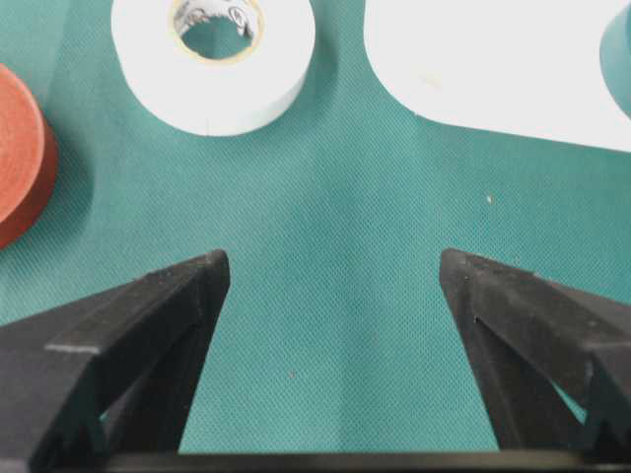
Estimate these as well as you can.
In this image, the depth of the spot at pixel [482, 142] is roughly 27 cm.
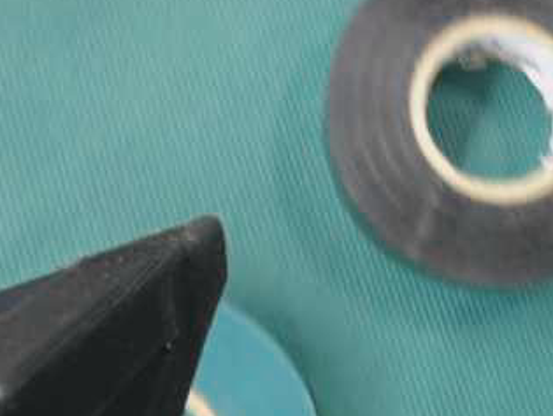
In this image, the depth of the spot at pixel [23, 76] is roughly 24 cm.
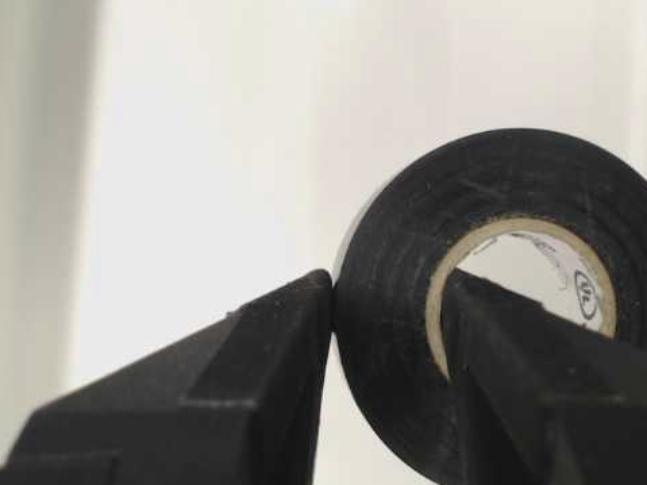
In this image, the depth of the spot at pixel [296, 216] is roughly 24 cm.
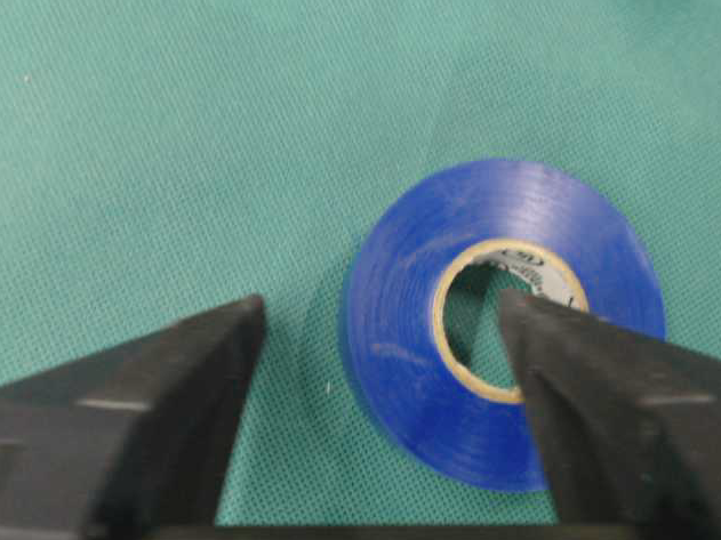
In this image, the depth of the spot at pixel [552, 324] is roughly 12 cm.
